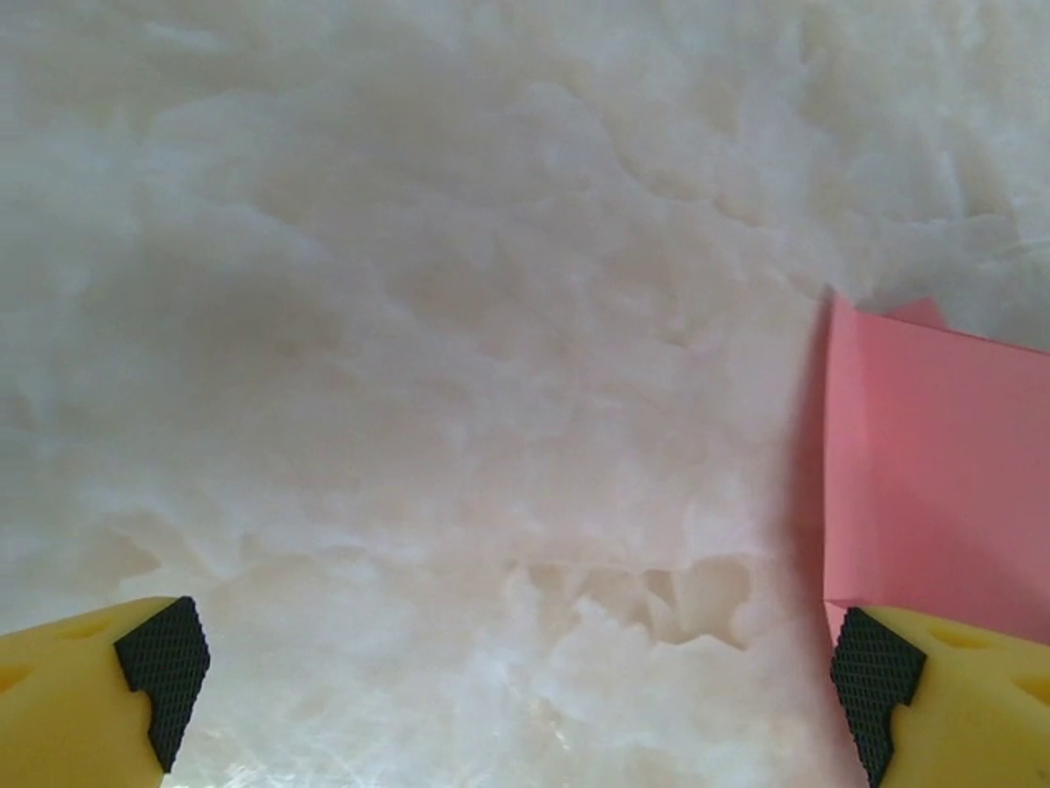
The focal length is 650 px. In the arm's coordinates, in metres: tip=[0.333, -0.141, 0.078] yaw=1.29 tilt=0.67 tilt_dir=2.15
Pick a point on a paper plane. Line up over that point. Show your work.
Paper plane: pixel (935, 476)
Spot straight below the gripper: (392, 553)
Error right in the image ≈ 0.179 m
Error up in the image ≈ 0.014 m
Image right, in the arm's axes = (cos(yaw), sin(yaw)) = (cos(1.29), sin(1.29)) = (0.277, 0.961)
Image up, in the arm's axes = (-sin(yaw), cos(yaw)) = (-0.961, 0.277)
Move = error right × image right + error up × image up = 0.179 × (0.277, 0.961) + 0.014 × (-0.961, 0.277) = (0.036, 0.176) m
New position = tip + move = (0.333, -0.141) + (0.036, 0.176) = (0.369, 0.035) m
Distance to move = √(0.036² + 0.176²) = 0.180 m
Already lined up (within 0.02 m)? 0.180 ≥ 0.02, so no
